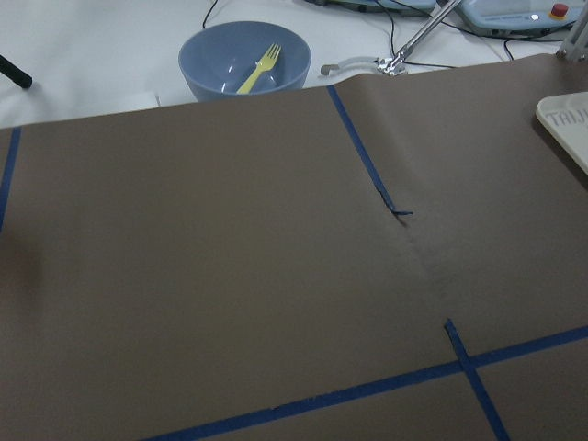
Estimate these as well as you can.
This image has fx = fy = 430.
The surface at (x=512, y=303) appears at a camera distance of 39.3 centimeters.
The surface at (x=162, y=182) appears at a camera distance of 46.9 centimeters.
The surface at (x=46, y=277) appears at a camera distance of 39.6 centimeters.
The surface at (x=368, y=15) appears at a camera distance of 89.0 centimeters.
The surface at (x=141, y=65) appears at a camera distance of 77.1 centimeters.
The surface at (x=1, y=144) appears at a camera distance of 49.7 centimeters.
